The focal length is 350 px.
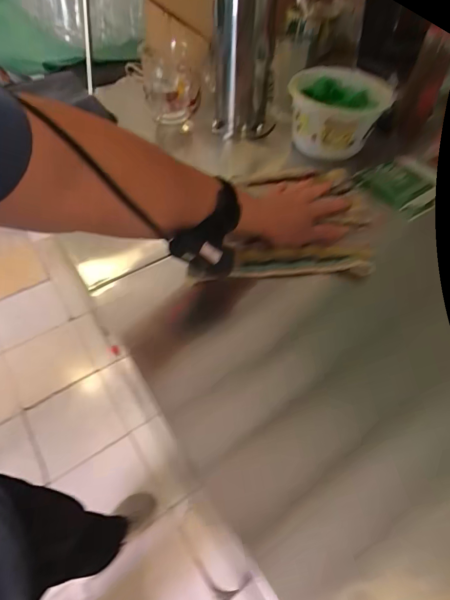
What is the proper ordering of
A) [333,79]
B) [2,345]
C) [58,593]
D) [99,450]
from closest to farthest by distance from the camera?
[333,79] → [58,593] → [99,450] → [2,345]

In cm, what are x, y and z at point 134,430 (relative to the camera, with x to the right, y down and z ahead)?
(-35.4, 50.9, 136.7)

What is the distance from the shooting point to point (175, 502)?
3.923 ft

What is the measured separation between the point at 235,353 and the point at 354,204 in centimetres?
52.9

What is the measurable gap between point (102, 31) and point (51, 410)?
59.50 inches

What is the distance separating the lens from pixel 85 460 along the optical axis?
1.314m

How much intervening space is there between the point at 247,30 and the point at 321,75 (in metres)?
0.148

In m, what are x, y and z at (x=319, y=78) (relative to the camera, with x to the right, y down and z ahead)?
(0.162, -0.380, 0.599)

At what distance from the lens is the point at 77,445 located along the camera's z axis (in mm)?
1344

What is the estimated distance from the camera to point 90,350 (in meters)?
1.586

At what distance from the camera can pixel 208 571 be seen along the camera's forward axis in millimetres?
1094

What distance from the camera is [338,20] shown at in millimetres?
779

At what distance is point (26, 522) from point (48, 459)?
932 millimetres

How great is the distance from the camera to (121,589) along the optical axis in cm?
106.6

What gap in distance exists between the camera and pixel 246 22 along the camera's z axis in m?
0.539

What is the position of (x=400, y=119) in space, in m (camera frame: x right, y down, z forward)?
(0.336, -0.346, 0.667)

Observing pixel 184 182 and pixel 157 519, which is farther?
pixel 157 519

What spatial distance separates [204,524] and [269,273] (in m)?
1.055

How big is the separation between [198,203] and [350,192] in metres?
0.271

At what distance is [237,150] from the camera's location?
716mm

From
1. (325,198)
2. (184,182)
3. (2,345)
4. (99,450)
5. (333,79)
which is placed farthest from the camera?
(2,345)

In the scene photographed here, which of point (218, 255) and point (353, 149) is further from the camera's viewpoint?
point (353, 149)

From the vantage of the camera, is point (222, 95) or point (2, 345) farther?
point (2, 345)
